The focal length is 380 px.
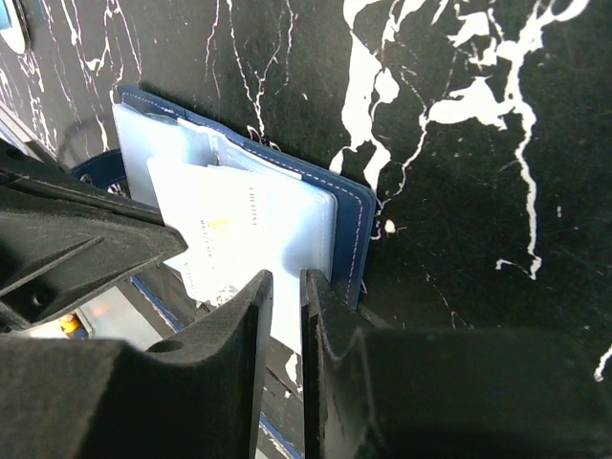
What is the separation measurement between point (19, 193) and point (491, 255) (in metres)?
0.177

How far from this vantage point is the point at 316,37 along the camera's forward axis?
0.366 feet

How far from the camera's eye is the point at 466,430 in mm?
29

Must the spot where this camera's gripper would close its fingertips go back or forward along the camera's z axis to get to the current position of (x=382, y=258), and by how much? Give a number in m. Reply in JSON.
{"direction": "back", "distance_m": 0.018}

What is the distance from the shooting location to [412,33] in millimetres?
93

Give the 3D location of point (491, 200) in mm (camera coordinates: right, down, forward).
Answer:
(48, -8, 97)

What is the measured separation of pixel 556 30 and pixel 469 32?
17 mm

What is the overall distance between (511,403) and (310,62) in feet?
0.363

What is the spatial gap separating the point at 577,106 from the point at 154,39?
0.547 ft

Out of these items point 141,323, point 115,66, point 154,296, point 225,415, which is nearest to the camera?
point 225,415

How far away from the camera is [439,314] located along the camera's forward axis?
0.124 metres

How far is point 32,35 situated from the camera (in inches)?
10.62

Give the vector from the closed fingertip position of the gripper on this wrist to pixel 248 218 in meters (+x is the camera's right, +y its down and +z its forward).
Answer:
(-0.016, -0.023, 0.004)

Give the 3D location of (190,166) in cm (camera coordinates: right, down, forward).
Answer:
(-4.6, -2.6, 15.0)

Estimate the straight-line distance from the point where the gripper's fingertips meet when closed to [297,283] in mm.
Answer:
8

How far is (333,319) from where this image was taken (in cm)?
9.1

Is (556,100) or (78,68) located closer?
(556,100)

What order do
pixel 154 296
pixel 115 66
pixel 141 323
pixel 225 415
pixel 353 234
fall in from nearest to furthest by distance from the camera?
pixel 225 415 < pixel 353 234 < pixel 115 66 < pixel 154 296 < pixel 141 323

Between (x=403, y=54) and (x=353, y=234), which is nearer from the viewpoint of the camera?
(x=403, y=54)

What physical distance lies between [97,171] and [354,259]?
0.173m

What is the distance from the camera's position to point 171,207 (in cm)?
16.6

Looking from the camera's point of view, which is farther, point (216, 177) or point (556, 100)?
point (216, 177)

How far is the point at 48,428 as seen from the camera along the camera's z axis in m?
0.029

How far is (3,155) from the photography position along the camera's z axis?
0.161 m

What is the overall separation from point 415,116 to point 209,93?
0.094 m

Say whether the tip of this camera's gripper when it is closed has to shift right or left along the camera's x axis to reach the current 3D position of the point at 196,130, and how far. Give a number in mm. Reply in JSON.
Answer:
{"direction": "left", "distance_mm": 39}

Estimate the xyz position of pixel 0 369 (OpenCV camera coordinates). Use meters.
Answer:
(-0.026, 0.012, 0.032)
